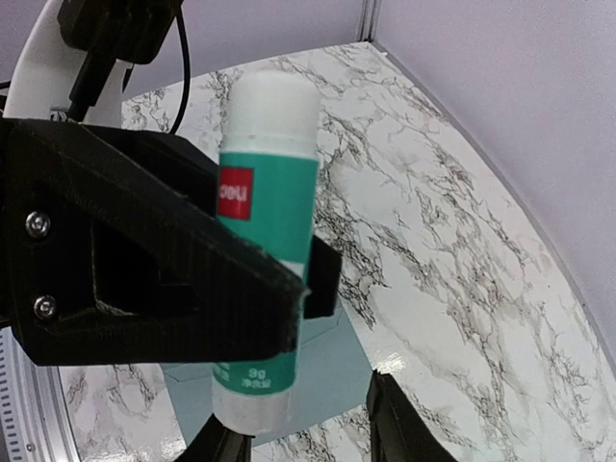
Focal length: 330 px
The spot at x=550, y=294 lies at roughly 38 cm from the camera.
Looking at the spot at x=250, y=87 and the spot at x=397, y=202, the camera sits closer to the spot at x=250, y=87.
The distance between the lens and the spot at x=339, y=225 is 43 cm.
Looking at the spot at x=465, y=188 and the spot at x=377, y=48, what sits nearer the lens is the spot at x=465, y=188.
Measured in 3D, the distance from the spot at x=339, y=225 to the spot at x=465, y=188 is 22 cm.
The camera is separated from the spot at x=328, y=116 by 53 cm.
